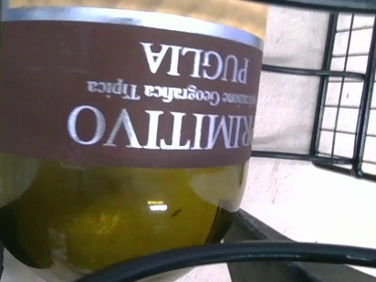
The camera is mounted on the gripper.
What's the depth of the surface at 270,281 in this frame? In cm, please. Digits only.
10.1
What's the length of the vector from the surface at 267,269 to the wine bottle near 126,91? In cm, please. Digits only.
5.9
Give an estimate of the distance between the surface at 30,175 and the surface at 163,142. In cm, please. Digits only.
3.1
